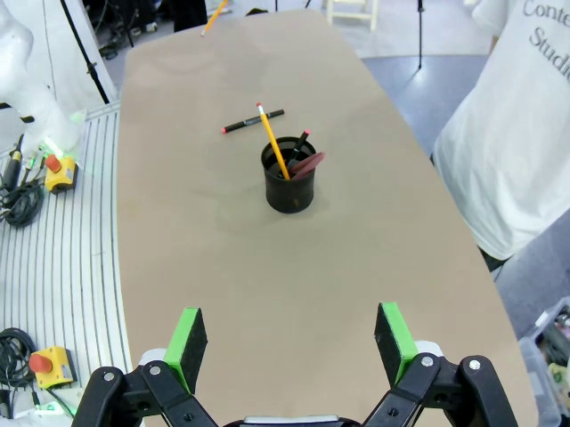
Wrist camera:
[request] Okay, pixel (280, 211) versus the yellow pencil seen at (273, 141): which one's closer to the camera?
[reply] yellow pencil seen at (273, 141)
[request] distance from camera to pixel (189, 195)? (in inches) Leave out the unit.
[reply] 22.0
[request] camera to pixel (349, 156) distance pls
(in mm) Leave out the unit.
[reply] 591
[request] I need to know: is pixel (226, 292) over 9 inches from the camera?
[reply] Yes.
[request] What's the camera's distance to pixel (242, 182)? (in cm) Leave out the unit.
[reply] 56.8
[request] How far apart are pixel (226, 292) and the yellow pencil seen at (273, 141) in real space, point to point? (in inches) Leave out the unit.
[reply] 9.2
